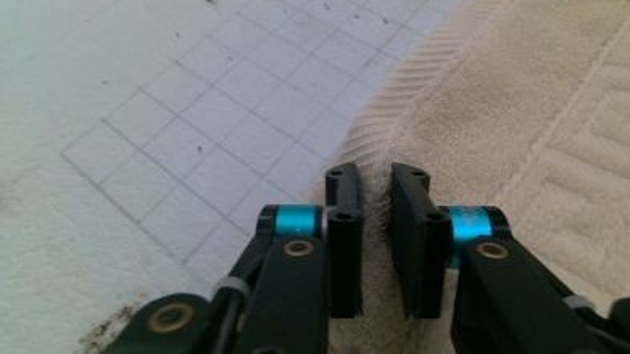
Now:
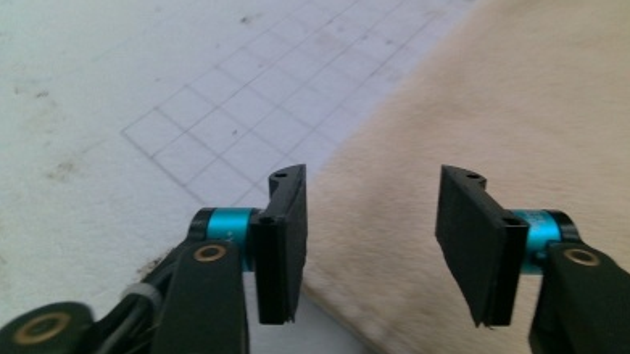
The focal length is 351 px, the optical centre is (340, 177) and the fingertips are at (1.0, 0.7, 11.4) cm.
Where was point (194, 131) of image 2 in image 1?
[150, 148]
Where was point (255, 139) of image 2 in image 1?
[224, 156]
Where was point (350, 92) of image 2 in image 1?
[340, 89]
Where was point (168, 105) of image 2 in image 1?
[118, 115]
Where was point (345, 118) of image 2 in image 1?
[334, 123]
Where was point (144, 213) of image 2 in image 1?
[89, 261]
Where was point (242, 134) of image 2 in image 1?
[209, 150]
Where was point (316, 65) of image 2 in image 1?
[298, 55]
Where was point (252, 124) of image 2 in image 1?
[220, 137]
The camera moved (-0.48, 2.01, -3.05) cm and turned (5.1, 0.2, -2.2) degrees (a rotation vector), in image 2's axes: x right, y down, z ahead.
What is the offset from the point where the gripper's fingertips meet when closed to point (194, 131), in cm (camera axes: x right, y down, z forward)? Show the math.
Same point in image 1: (150, 148)
Lens distortion: small
With the camera's turn undone = (150, 148) rotated by (-5.1, -0.2, 2.2) degrees = (150, 172)
Parallax in x = 150 - 194 = -44 px
Pixels from centre = 150 - 340 = -190 px
Depth = (focal length * move right - pixels from centre * move ahead) / parallax = (351 * (-0.48) - (-190) * (-3.05)) / (-44) = (-168.48 - 579.5) / (-44) = -747.98 / (-44) = 17.0 cm
Right of the camera = (x - centre x) * depth / focal length = (194 - 340) * 17.0 / 351 = -7.1 cm
Down from the camera = (y - centre y) * depth / focal length = (131 - 177) * 17.0 / 351 = -2.2 cm
From the fingertips = (right, down, depth) - fingertips = (-7.1, -2.2, 17.0) - (1.0, 0.7, 11.4) = (-8.1, -2.9, 5.6) cm
Between the fingers? no
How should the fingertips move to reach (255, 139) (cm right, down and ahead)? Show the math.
Same point in image 1: (224, 156)
Lens distortion: small
With the camera's turn undone = (224, 156) rotated by (-5.1, -0.2, 2.2) degrees = (223, 183)
Parallax in y = 183 - 139 = 44 px
Pixels from centre = 183 - 177 = 6 px
Depth = (focal length * move down - pixels from centre * move ahead) / parallax = (351 * 2.01 - 6 * (-3.05)) / 44 = (705.51 - (-18.3)) / 44 = 723.81 / 44 = 16.5 cm
Right of the camera = (x - centre x) * depth / focal length = (255 - 340) * 16.5 / 351 = -4.0 cm
Down from the camera = (y - centre y) * depth / focal length = (139 - 177) * 16.5 / 351 = -1.8 cm
From the fingertips = (right, down, depth) - fingertips = (-4.0, -1.8, 16.5) - (1.0, 0.7, 11.4) = (-5.0, -2.5, 5.1) cm
Between the fingers? no
